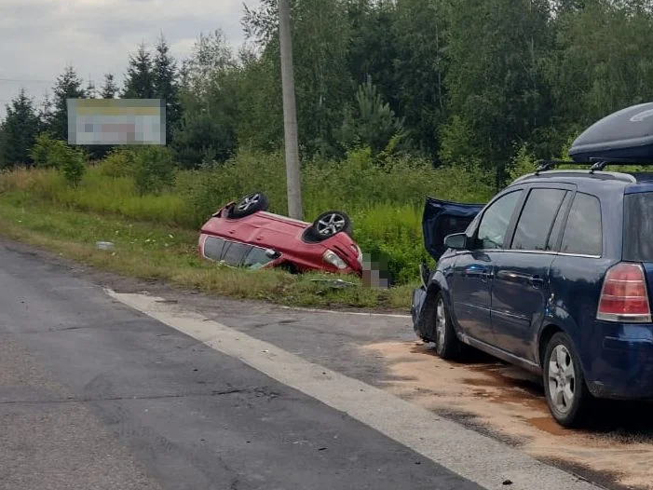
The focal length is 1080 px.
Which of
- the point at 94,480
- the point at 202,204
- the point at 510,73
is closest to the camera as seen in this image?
the point at 94,480

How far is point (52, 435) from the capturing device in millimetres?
6800

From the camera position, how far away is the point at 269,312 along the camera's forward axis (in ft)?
43.0

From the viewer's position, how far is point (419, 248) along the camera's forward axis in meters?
20.8

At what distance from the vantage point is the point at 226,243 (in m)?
18.9

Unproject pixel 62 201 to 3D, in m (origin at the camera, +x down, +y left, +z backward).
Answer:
(-1.61, 9.81, -40.94)

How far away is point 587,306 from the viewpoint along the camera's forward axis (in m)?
6.55

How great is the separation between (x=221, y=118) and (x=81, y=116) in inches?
798

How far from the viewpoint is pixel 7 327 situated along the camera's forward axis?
11.6m

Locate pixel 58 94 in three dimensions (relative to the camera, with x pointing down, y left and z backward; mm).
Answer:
(-8665, 15454, -63572)

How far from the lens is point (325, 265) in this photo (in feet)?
57.5

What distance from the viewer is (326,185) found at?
25.9 meters

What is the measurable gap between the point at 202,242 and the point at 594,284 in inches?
542

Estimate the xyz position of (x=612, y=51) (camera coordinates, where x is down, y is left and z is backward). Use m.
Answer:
(-8.51, -12.59, -47.43)

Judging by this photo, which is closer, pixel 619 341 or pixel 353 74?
pixel 619 341

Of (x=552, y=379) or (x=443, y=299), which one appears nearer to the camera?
(x=552, y=379)

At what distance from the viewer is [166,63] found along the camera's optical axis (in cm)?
6542

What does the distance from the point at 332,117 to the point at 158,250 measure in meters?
31.7

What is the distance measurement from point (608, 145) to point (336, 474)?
3664 millimetres

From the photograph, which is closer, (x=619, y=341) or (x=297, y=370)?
(x=619, y=341)

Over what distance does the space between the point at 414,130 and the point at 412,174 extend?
32280 mm

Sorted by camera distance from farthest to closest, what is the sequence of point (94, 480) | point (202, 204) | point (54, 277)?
point (202, 204), point (54, 277), point (94, 480)

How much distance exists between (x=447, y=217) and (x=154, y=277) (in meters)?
6.99
